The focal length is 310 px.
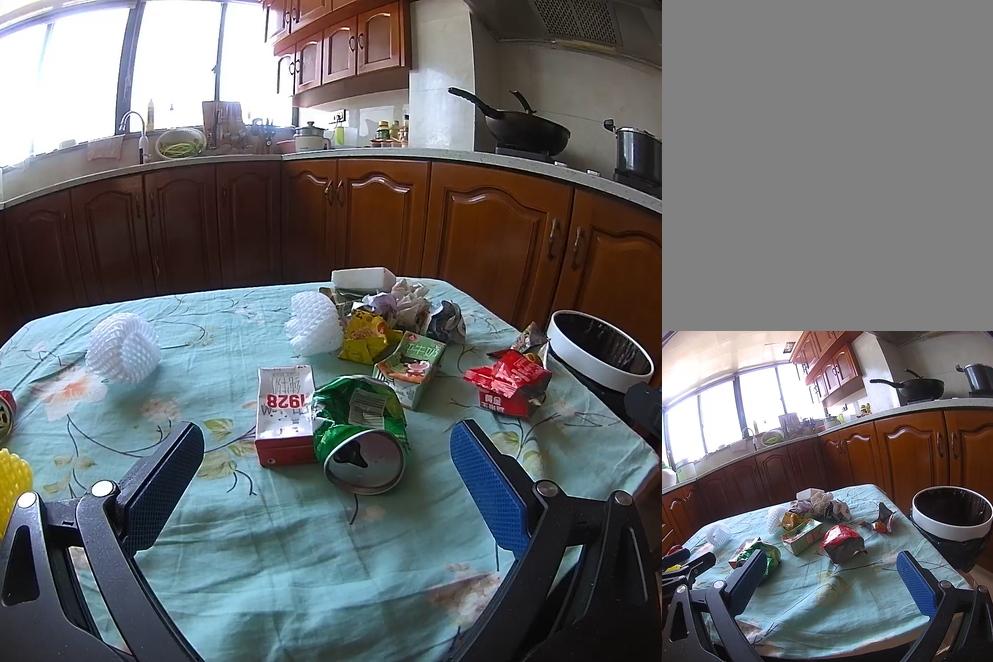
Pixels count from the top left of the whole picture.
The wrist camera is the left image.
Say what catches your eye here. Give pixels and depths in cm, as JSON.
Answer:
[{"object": "yellow wrapper", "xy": [365, 339], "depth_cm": 29.8}, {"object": "crushed green can", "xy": [362, 438], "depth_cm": 17.8}, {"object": "teal flowered cloth", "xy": [288, 551], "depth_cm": 14.7}, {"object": "red snack bag", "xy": [510, 382], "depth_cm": 23.2}]

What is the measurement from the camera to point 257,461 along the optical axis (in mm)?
207

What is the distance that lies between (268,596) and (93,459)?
0.171 meters

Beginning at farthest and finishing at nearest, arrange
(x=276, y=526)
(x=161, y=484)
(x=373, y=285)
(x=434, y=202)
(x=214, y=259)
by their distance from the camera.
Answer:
(x=214, y=259)
(x=434, y=202)
(x=373, y=285)
(x=276, y=526)
(x=161, y=484)

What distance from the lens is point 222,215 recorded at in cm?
137.1

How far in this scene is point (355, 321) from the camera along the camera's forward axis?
32.0 cm

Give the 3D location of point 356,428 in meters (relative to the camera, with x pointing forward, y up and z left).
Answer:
(0.179, -0.058, -0.015)

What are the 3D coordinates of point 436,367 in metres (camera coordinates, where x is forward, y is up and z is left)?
(0.306, -0.037, -0.107)

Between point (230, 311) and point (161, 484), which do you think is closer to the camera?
point (161, 484)

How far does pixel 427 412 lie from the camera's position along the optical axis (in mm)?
264

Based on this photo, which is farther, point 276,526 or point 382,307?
point 382,307

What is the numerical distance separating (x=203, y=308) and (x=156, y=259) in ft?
3.499

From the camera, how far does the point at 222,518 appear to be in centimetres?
16.1

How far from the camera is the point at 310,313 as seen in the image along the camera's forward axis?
321 millimetres

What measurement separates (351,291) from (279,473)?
0.271 meters

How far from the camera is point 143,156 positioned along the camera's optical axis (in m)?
1.288

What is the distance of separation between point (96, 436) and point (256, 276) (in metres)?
1.486

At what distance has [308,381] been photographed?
0.251m
